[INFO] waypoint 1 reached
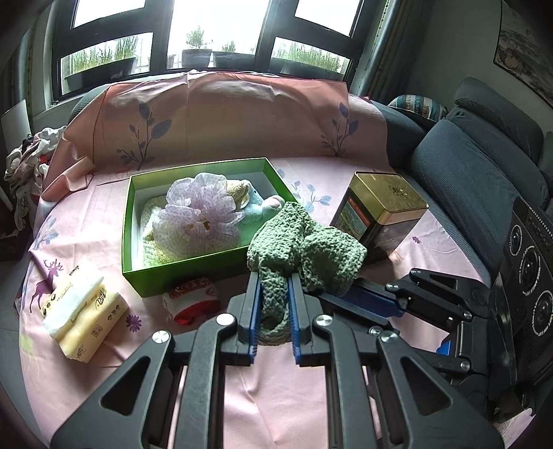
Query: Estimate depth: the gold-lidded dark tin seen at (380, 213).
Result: About 266 millimeters.
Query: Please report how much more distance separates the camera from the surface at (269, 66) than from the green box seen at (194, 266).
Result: About 773 millimeters.
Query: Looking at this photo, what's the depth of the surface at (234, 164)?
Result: About 395 millimeters from the camera.
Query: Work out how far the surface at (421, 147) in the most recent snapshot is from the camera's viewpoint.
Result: That's 764 millimeters.
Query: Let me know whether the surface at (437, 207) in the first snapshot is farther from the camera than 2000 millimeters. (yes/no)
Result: no
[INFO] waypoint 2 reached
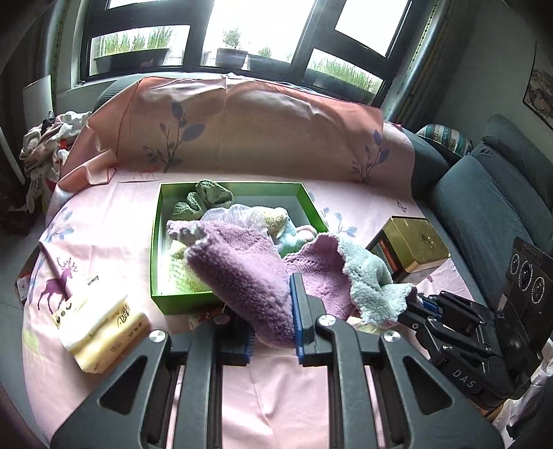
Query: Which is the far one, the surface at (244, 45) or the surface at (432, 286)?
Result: The surface at (244, 45) is further away.
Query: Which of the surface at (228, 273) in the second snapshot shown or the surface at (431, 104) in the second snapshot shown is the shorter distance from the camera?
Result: The surface at (228, 273) in the second snapshot shown is nearer.
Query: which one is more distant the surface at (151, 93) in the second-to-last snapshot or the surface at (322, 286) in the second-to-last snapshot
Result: Probably the surface at (151, 93) in the second-to-last snapshot.
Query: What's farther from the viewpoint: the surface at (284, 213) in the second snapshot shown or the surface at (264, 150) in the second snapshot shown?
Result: The surface at (264, 150) in the second snapshot shown is the farther one.
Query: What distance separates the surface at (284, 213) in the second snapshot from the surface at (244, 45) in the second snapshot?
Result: Around 1160 millimeters, point to point.
